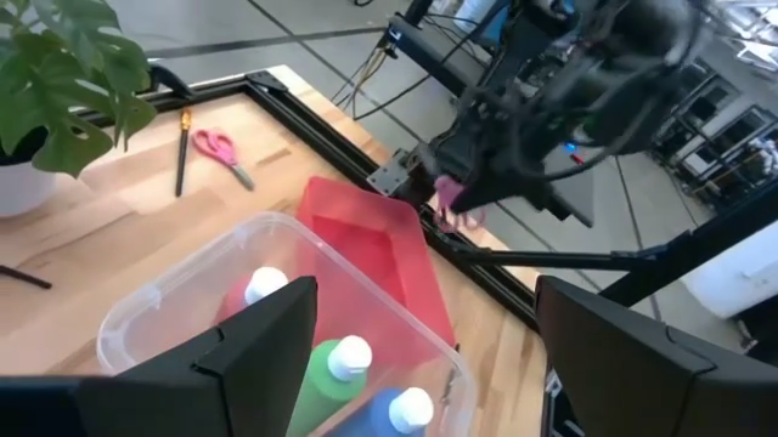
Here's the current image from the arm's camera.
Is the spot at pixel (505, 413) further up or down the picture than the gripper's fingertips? down
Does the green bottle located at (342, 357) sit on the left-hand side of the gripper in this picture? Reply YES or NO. YES
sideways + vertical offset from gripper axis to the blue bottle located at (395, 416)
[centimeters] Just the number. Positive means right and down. (-0.8, 17.7)
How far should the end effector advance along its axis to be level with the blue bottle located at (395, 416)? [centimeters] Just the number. 12.5
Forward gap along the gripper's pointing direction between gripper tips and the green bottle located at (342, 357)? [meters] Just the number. 0.138
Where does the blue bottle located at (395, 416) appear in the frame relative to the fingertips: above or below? below
